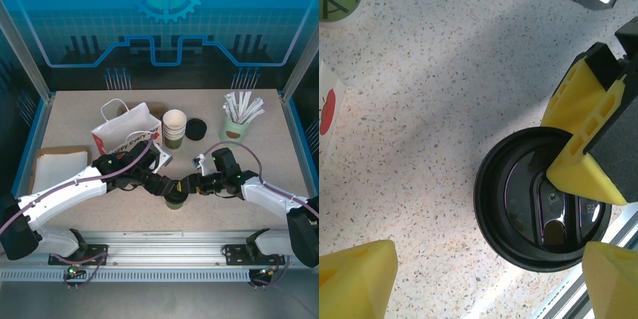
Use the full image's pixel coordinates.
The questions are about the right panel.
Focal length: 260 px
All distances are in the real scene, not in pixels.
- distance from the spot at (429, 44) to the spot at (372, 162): 5.3 inches
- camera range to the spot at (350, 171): 9.7 inches
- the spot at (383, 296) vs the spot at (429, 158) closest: the spot at (383, 296)
